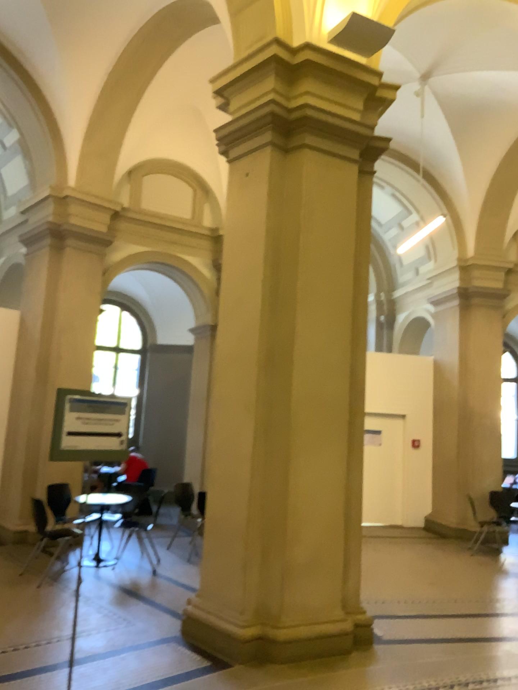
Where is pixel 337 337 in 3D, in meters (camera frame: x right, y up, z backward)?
(0.66, 0.01, -4.80)

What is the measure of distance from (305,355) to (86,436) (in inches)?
74.3

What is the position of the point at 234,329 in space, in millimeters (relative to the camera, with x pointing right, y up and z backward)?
(-188, 70, -4684)

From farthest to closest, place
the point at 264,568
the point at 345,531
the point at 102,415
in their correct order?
the point at 345,531, the point at 264,568, the point at 102,415

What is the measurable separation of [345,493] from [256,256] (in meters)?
2.09

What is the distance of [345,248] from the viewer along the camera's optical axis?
16.0 ft

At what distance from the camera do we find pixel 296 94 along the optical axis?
4.83 metres

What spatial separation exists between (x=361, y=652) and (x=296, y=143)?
4.06 m

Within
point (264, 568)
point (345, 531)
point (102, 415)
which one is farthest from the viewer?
point (345, 531)

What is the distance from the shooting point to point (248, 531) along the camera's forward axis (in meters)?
4.41

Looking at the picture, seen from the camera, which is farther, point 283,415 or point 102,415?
point 283,415

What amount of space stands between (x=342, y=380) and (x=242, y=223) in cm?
154

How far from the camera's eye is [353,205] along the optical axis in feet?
16.3

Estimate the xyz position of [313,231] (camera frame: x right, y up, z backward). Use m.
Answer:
(0.45, 0.86, -4.72)

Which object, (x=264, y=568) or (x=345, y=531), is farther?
(x=345, y=531)

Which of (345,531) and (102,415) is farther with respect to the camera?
(345,531)

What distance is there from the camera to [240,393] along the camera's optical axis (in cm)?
456

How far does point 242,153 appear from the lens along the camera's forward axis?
4820mm

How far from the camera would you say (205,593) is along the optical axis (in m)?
4.43

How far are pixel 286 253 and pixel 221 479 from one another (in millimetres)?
1864

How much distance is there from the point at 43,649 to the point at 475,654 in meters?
3.23

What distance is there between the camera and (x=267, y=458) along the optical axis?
447cm

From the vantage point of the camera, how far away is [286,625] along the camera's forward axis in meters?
4.25
